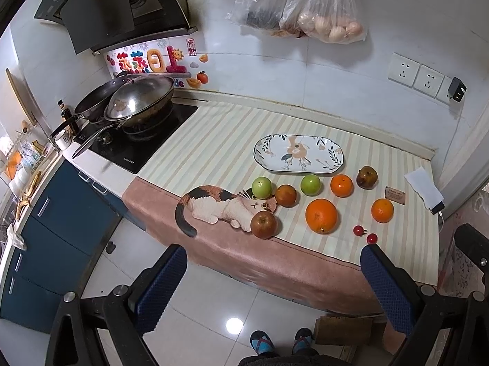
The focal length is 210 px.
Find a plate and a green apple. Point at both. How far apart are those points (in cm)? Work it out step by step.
Plate: pixel (295, 153), depth ≈ 66.3 cm
Green apple: pixel (262, 188), depth ≈ 53.8 cm
Offset across the image ≈ 14.2 cm
Depth offset = 66.3 - 53.8 = 12.5 cm
Distance = sqrt(offset across the image^2 + depth offset^2) = sqrt(14.2^2 + 12.5^2) = 18.9 cm
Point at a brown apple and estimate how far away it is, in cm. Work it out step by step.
Position in the image: (264, 222)
Edge pixels: (264, 210), (264, 239)
Size in the image = 239 - 210 = 29 px
True size ≈ 6.7 cm
Distance from the camera = focal length * true size / size in the image = 210 * 6.7 / 29 = 48.5 cm
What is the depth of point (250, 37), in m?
0.595
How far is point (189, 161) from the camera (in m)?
0.658
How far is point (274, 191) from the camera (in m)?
0.586
